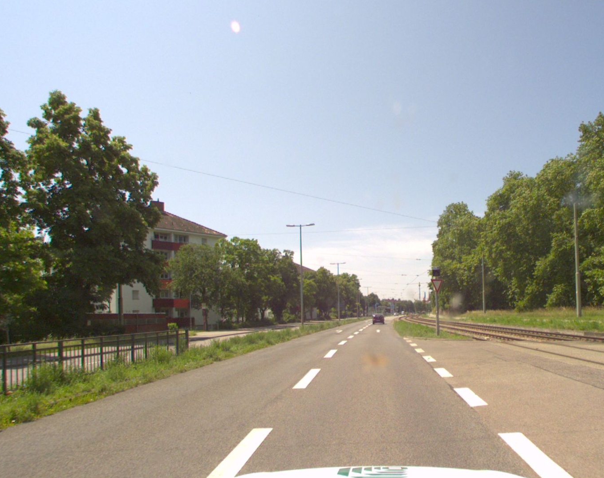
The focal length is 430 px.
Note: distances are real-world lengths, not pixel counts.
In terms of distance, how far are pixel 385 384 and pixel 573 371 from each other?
3.96 meters

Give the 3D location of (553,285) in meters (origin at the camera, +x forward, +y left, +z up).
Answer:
(51.29, -32.42, -5.64)

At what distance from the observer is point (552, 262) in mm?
48245

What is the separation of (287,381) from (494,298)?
238 ft

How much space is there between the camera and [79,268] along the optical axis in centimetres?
3015

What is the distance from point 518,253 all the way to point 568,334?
123 feet

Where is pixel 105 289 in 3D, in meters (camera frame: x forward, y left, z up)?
(36.68, 15.18, -4.17)

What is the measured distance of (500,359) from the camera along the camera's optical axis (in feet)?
35.8

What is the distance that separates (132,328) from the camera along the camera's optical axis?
143 feet

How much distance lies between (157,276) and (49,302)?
750 centimetres

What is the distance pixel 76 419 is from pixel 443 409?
18.0 feet

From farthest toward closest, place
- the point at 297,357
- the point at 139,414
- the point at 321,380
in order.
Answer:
the point at 297,357
the point at 321,380
the point at 139,414

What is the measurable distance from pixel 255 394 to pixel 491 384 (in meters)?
4.50

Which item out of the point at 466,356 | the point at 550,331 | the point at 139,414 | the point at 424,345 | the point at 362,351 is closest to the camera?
the point at 139,414

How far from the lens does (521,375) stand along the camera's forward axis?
26.8 ft

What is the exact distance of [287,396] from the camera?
7639 millimetres

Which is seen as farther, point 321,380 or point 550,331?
point 550,331

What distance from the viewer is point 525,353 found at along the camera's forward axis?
12.1 metres

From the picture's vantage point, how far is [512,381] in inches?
300

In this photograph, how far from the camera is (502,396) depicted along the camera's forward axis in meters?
6.42

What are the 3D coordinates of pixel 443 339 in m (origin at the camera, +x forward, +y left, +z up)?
(20.05, -7.02, -4.85)

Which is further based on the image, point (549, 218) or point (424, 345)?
point (549, 218)

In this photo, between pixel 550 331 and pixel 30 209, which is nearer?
pixel 550 331
